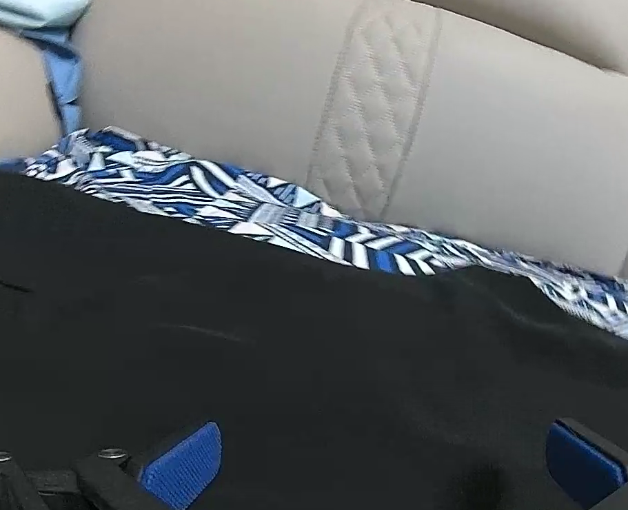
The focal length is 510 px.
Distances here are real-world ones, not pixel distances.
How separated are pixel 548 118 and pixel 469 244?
6.27 inches

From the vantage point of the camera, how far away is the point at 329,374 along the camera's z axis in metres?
0.187

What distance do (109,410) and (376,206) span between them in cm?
37.2

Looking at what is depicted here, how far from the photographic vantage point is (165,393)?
16.5 centimetres

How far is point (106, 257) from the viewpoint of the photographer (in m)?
0.228

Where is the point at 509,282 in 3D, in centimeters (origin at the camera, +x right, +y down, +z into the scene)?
(10.9, 1.4, 27.3)

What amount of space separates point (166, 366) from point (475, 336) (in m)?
0.143

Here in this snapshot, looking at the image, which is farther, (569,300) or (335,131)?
(335,131)

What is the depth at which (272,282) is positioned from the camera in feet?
0.793

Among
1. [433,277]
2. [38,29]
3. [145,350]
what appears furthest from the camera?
[38,29]

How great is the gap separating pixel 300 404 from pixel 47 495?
10.0 cm

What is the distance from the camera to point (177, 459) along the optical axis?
10.8 cm

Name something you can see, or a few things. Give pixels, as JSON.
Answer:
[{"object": "blue-and-white patterned sheet", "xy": [285, 215]}]

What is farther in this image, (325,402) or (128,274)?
(128,274)

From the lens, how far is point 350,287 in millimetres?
250

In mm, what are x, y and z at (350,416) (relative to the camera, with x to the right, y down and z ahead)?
(12, 55, 168)

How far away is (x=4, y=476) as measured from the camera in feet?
0.262

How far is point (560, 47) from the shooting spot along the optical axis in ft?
1.640
